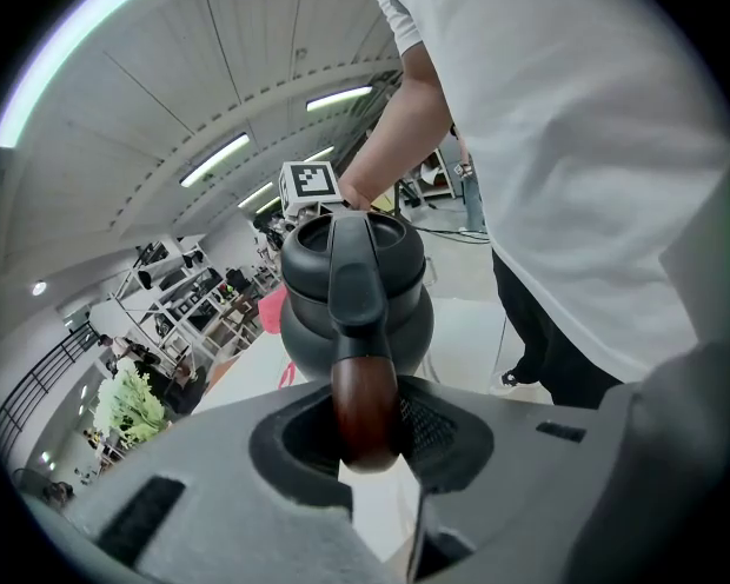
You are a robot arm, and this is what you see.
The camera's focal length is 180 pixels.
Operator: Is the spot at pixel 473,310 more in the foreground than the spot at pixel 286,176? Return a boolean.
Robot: False
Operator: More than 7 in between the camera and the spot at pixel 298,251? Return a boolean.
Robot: False
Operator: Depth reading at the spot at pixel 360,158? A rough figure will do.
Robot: Around 10 in.
